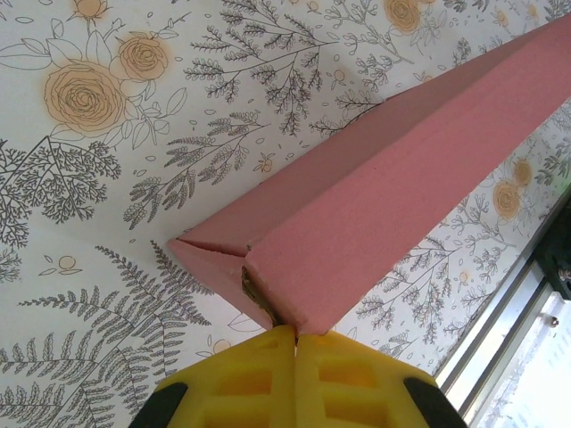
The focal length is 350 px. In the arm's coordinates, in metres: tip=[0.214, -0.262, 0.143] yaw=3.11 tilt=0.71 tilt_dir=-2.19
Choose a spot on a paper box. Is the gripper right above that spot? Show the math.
Paper box: pixel (322, 229)
Going straight down, the gripper lands at: (203, 295)
Offset right in the image ≈ 0.010 m
Offset up in the image ≈ 0.031 m
Image right, in the arm's axes = (cos(yaw), sin(yaw)) = (cos(3.11), sin(3.11)) = (-1.000, 0.032)
Image up, in the arm's axes = (-sin(yaw), cos(yaw)) = (-0.032, -1.000)
Move = offset right × image right + offset up × image up = 0.010 × (-1.000, 0.032) + 0.031 × (-0.032, -1.000) = (-0.011, -0.031) m
Target = tip + move = (0.214, -0.262) + (-0.011, -0.031) = (0.203, -0.293) m
Length of the move = √((-0.011)² + (-0.031)²) = 0.033 m
Lined up (within 0.02 m)? 0.033 ≥ 0.02, so no
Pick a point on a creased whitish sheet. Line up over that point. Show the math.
Creased whitish sheet: pixel (149, 111)
Going straight down, the gripper lands at: (203, 295)
Offset right in the image ≈ -0.034 m
Offset up in the image ≈ 0.110 m
Image right, in the arm's axes = (cos(yaw), sin(yaw)) = (cos(3.11), sin(3.11)) = (-1.000, 0.032)
Image up, in the arm's axes = (-sin(yaw), cos(yaw)) = (-0.032, -1.000)
Move = offset right × image right + offset up × image up = -0.034 × (-1.000, 0.032) + 0.110 × (-0.032, -1.000) = (0.030, -0.111) m
Target = tip + move = (0.214, -0.262) + (0.030, -0.111) = (0.244, -0.373) m
Length of the move = √(0.030² + (-0.111)²) = 0.115 m
Lined up before the move (within 0.02 m)? 0.115 ≥ 0.02, so no
